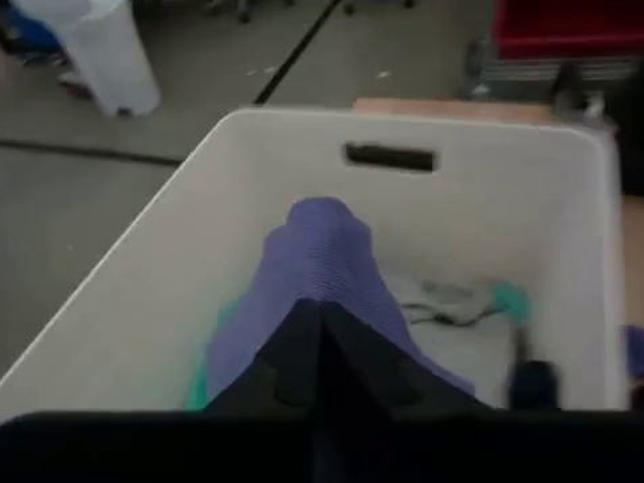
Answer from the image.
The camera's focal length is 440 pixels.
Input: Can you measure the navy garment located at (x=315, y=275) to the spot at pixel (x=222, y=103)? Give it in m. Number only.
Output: 2.235
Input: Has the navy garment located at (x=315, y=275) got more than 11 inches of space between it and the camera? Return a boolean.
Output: false
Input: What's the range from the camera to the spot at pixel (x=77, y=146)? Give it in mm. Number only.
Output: 2134
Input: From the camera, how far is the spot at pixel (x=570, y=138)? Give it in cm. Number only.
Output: 30.3
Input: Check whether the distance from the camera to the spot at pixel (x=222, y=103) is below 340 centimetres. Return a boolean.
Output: true
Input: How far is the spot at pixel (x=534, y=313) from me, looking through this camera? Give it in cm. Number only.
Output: 36.8
